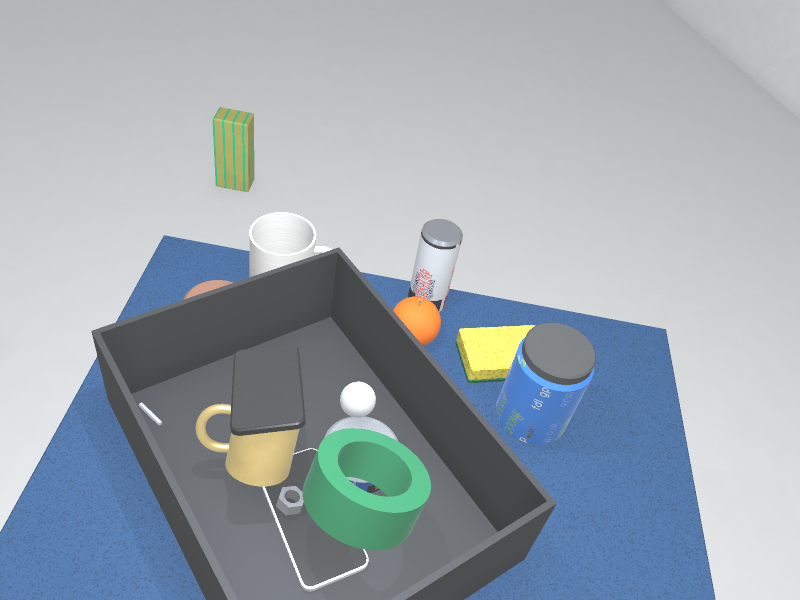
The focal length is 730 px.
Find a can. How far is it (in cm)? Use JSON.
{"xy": [435, 261], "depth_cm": 93.6}
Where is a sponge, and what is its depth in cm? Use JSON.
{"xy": [489, 351], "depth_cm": 94.2}
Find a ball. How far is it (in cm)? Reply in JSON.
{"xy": [357, 399], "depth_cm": 80.2}
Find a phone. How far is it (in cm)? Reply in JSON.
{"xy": [267, 391], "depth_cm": 74.7}
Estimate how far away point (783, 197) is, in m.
2.749
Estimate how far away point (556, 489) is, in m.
0.846
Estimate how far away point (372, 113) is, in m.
2.761
